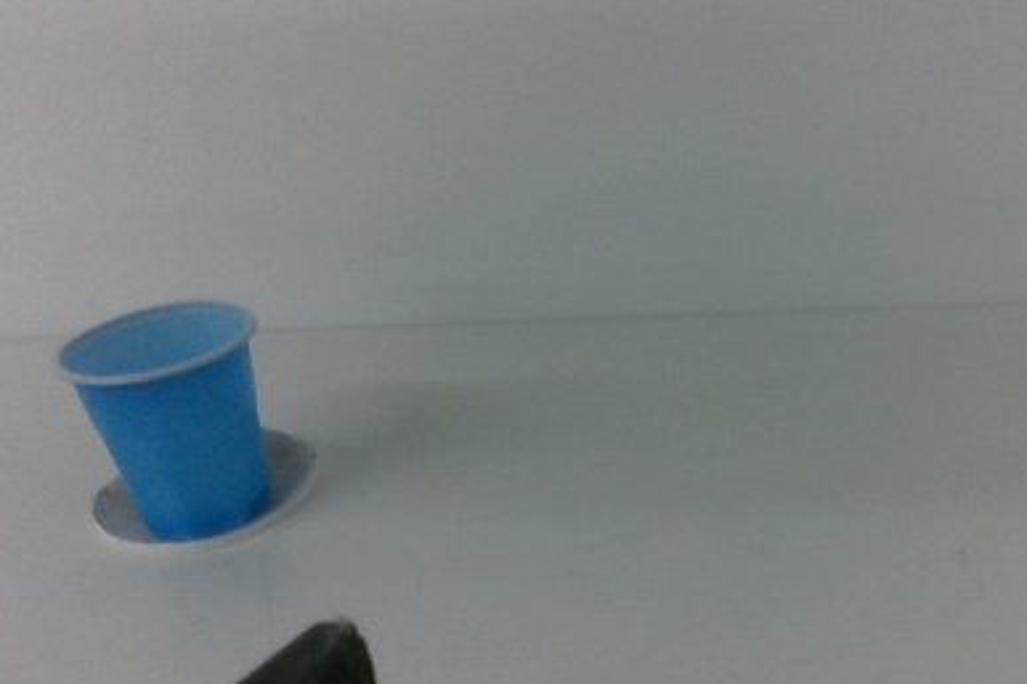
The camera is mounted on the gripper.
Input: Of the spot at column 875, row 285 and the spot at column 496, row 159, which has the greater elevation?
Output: The spot at column 496, row 159 is higher.
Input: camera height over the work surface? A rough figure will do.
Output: It's 25cm up.
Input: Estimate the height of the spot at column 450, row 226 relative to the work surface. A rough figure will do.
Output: It's 6cm up.
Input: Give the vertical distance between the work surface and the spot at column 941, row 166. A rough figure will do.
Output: Its height is 8cm.
